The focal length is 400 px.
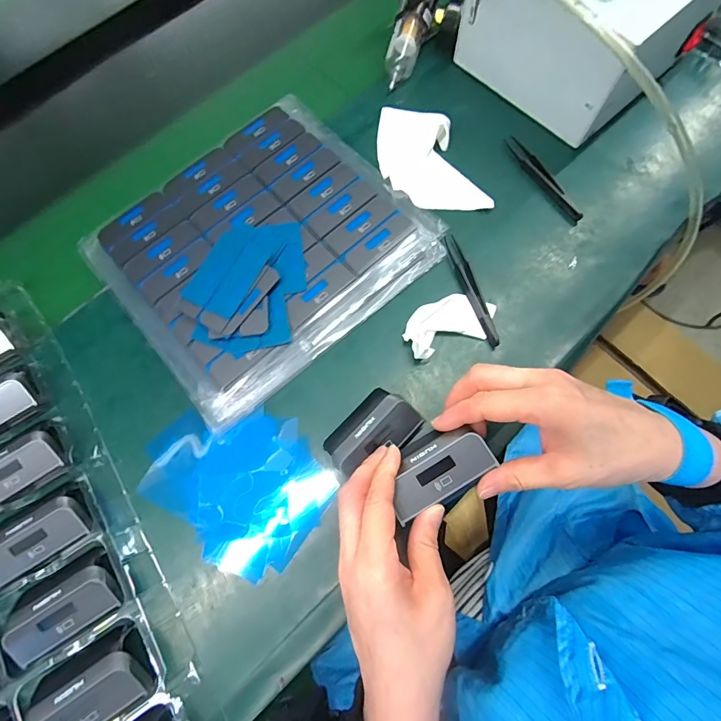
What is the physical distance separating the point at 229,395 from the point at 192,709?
21.9cm

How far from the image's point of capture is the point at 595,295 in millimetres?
355

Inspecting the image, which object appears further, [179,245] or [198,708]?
[179,245]

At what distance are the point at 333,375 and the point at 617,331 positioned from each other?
0.687 metres

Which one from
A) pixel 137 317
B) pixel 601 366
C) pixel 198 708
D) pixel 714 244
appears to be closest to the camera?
pixel 198 708

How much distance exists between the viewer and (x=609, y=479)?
0.232 metres

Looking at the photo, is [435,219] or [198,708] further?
[435,219]

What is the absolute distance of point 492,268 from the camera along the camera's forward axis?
36.9 cm

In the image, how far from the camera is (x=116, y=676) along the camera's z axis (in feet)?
0.850

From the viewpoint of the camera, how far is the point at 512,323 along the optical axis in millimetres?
350

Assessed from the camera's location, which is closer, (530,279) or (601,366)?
(530,279)

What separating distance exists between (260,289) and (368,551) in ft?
0.732

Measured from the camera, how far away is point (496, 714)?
0.204 m

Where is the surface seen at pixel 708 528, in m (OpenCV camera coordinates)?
(0.237, 0.114, 0.270)

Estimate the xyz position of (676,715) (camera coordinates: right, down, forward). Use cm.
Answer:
(12.4, 14.0, 15.6)

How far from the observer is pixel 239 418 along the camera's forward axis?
0.328 m

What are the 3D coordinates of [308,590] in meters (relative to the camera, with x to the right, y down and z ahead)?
(-0.039, 0.170, 0.294)

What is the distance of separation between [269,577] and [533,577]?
0.797ft

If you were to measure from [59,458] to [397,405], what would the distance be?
269 millimetres

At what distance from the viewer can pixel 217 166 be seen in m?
0.390

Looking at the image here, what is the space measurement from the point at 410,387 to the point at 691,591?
0.678 feet

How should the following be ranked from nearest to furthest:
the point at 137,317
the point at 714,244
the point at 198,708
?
the point at 198,708, the point at 137,317, the point at 714,244

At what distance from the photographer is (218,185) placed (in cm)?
38.4
